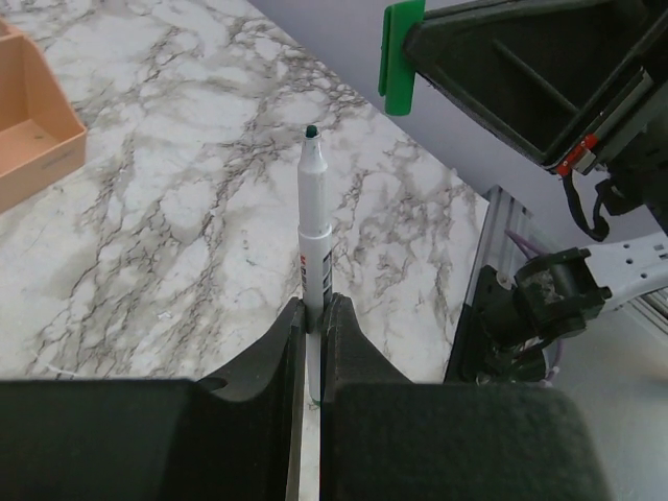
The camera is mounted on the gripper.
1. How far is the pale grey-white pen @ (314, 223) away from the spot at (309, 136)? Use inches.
1.0 in
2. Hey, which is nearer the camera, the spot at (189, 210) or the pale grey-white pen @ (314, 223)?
the pale grey-white pen @ (314, 223)
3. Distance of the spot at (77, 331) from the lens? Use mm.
303 mm
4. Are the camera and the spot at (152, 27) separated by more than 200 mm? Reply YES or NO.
YES
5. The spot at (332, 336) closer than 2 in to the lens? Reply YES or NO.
NO
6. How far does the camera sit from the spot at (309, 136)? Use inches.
4.0 in
